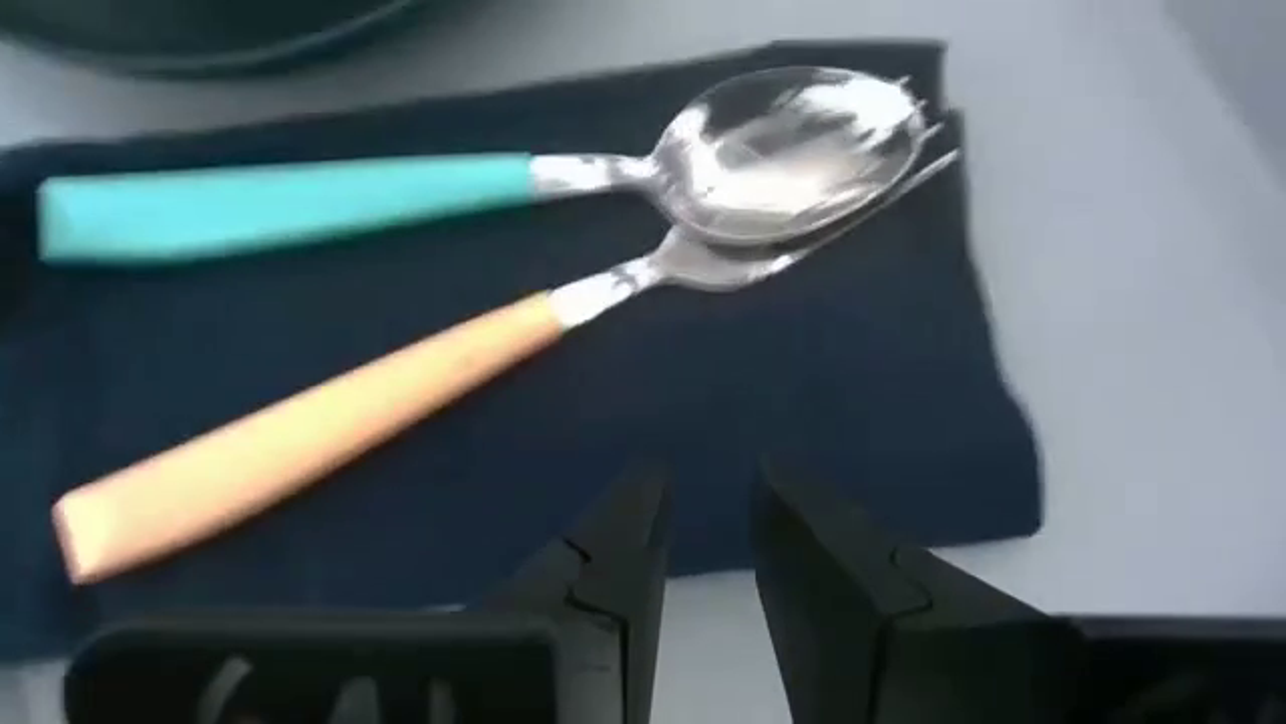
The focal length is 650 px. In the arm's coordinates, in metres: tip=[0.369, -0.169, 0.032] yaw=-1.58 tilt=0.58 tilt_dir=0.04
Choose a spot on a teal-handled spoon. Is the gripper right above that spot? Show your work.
Teal-handled spoon: at (282, 202)
Where the gripper would land: (700, 484)
Offset right in the image ≈ -0.095 m
Offset up in the image ≈ 0.063 m
Image right, in the arm's axes = (cos(yaw), sin(yaw)) = (cos(-1.58), sin(-1.58)) = (-0.009, -1.000)
Image up, in the arm's axes = (-sin(yaw), cos(yaw)) = (1.000, -0.009)
Move = offset right × image right + offset up × image up = -0.095 × (-0.009, -1.000) + 0.063 × (1.000, -0.009) = (0.064, 0.094) m
New position = tip + move = (0.369, -0.169) + (0.064, 0.094) = (0.433, -0.075) m
Length of the move = √(0.064² + 0.094²) = 0.114 m
Lined up (within 0.02 m)? 0.114 ≥ 0.02, so no
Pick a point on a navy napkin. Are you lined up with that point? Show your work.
Navy napkin: at (824, 403)
Where the gripper would land: (700, 484)
Offset right in the image ≈ 0.027 m
Offset up in the image ≈ 0.017 m
Image right, in the arm's axes = (cos(yaw), sin(yaw)) = (cos(-1.58), sin(-1.58)) = (-0.009, -1.000)
Image up, in the arm's axes = (-sin(yaw), cos(yaw)) = (1.000, -0.009)
Move = offset right × image right + offset up × image up = 0.027 × (-0.009, -1.000) + 0.017 × (1.000, -0.009) = (0.017, -0.027) m
New position = tip + move = (0.369, -0.169) + (0.017, -0.027) = (0.386, -0.196) m
Length of the move = √(0.017² + (-0.027)²) = 0.032 m
Lined up (within 0.02 m)? 0.032 ≥ 0.02, so no
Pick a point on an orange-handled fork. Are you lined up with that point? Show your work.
Orange-handled fork: at (302, 435)
Where the gripper would land: (700, 484)
Offset right in the image ≈ -0.082 m
Offset up in the image ≈ 0.009 m
Image right, in the arm's axes = (cos(yaw), sin(yaw)) = (cos(-1.58), sin(-1.58)) = (-0.009, -1.000)
Image up, in the arm's axes = (-sin(yaw), cos(yaw)) = (1.000, -0.009)
Move = offset right × image right + offset up × image up = -0.082 × (-0.009, -1.000) + 0.009 × (1.000, -0.009) = (0.010, 0.082) m
New position = tip + move = (0.369, -0.169) + (0.010, 0.082) = (0.379, -0.087) m
Length of the move = √(0.010² + 0.082²) = 0.083 m
Lined up (within 0.02 m)? 0.083 ≥ 0.02, so no
